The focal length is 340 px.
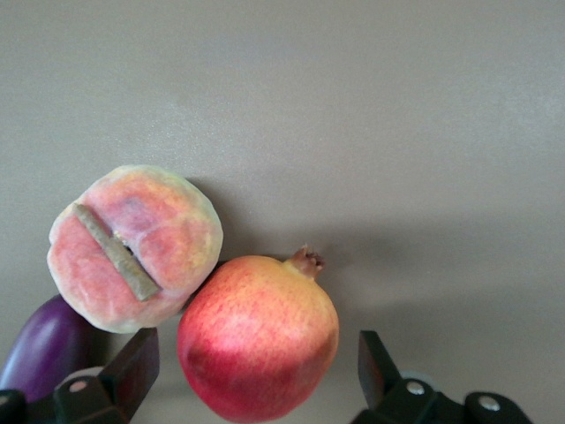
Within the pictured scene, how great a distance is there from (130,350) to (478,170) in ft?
0.661

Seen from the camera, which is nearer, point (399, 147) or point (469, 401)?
point (469, 401)

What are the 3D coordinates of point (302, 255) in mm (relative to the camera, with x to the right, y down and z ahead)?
(9, 22, 176)

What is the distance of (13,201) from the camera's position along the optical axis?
199 mm

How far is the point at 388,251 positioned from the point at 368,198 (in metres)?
0.034

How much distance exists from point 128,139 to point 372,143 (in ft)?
0.466

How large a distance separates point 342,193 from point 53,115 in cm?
17.5

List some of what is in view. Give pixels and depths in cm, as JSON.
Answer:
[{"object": "apple", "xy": [258, 336], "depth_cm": 14.3}, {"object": "peach", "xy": [133, 248], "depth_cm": 12.9}]

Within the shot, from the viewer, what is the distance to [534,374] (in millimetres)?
203

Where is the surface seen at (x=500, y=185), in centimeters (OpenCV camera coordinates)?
(12.7, -1.6, 19.9)

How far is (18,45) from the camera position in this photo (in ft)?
0.643

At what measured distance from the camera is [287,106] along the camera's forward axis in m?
0.198

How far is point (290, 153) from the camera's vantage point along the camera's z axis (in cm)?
19.9

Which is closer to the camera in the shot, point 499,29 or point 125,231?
point 125,231

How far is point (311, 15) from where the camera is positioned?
0.644 ft

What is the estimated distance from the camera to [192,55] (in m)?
0.197

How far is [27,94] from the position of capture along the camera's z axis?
19.7 cm

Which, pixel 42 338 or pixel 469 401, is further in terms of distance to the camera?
pixel 42 338
